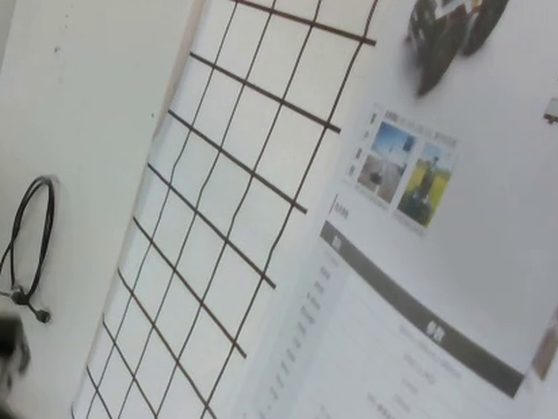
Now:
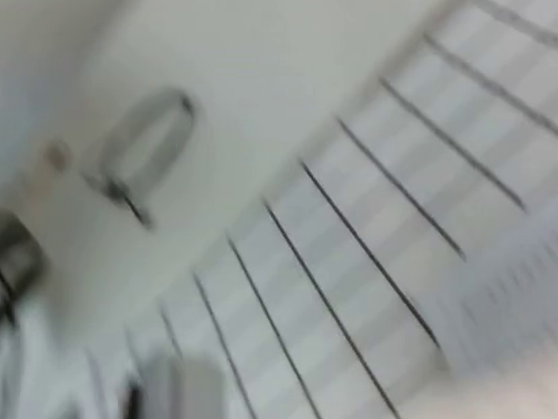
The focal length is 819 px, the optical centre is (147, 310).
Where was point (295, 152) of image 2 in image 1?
[128, 208]
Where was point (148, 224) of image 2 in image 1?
[44, 319]
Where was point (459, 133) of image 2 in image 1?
[233, 144]
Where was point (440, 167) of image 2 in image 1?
[226, 184]
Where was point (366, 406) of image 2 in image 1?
out of view
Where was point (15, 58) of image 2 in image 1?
out of view
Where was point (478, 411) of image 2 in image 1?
out of view
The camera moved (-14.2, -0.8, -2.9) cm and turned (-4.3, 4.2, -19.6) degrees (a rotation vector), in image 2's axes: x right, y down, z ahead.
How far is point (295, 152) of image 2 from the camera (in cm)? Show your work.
In image 1: (128, 208)
Lens distortion: small
With the camera's turn undone = (128, 208) rotated by (4.3, -4.2, 19.6) degrees = (115, 135)
Disparity in x = 115 - 295 = -180 px
Pixels from centre = 115 - 147 = -32 px
Depth = (focal length * move right - pixels from centre * move ahead) / disparity = (819 * (-14.2) - (-32) * (-2.9)) / (-180) = (-11629.8 - 92.8) / (-180) = -11722.6 / (-180) = 65.1 cm
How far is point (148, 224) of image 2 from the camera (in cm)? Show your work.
In image 1: (44, 319)
Lens distortion: small
With the camera's turn undone = (44, 319) rotated by (4.3, -4.2, 19.6) degrees = (-3, 212)
Disparity in x = -3 - 148 = -151 px
Pixels from centre = -3 - 147 = -150 px
Depth = (focal length * move right - pixels from centre * move ahead) / disparity = (819 * (-14.2) - (-150) * (-2.9)) / (-151) = (-11629.8 - 435) / (-151) = -12064.8 / (-151) = 79.9 cm
